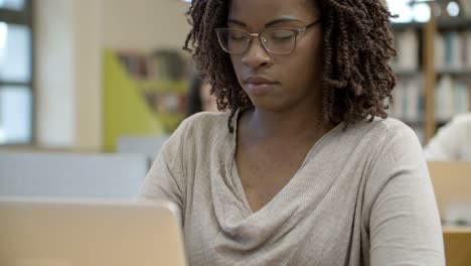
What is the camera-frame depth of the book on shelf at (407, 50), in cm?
593.4
